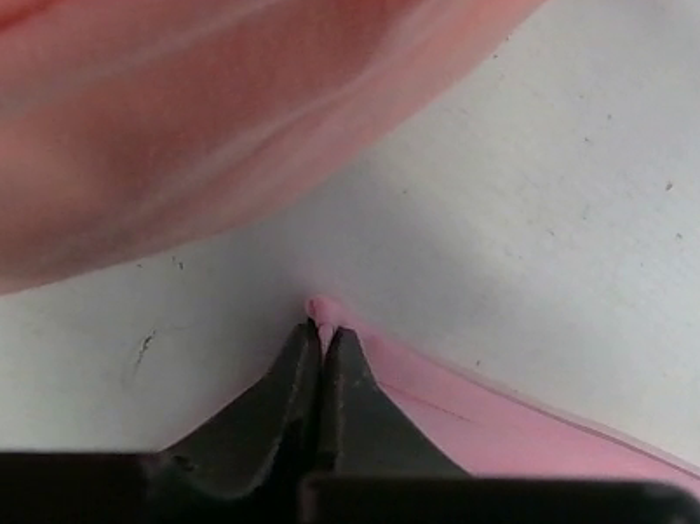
Prompt: Need the farther of the spot at pixel <425, 347> and the spot at pixel <403, 136> from the camera.
a. the spot at pixel <403, 136>
b. the spot at pixel <425, 347>
Response: b.

Prompt: For the log: distance between the spot at pixel <141, 256> and the spot at pixel <507, 474>?
a. 63.5 centimeters
b. 12.2 centimeters
c. 36.6 centimeters
d. 21.1 centimeters
Response: b.

Prompt: Could you estimate how far the spot at pixel <141, 256> is from the camera?
a. 13.0 centimeters
b. 62.6 centimeters
c. 28.5 centimeters
Response: a.

Prompt: Say how far the spot at pixel <403, 136> is from the spot at pixel <563, 202>.
a. 6.9 centimeters
b. 4.4 centimeters
c. 10.7 centimeters
d. 16.5 centimeters
Response: b.

Prompt: How much further away from here is the spot at pixel <507, 474> than the spot at pixel <563, 202>?
a. 7.6 centimeters
b. 15.1 centimeters
c. 3.8 centimeters
d. 30.1 centimeters
Response: c.

Prompt: Find the distance between the spot at pixel <425, 347> and the spot at pixel <679, 227>.
a. 13.7 centimeters
b. 7.2 centimeters
Response: b.

Prompt: distance camera the spot at pixel <679, 227>
a. 41.0 centimeters
b. 26.4 centimeters
c. 10.9 centimeters
d. 17.0 centimeters
Response: d.

Prompt: How far off is the spot at pixel <580, 167> from whoever took this picture?
a. 71.5 centimeters
b. 7.0 centimeters
c. 15.2 centimeters
d. 33.0 centimeters
Response: c.

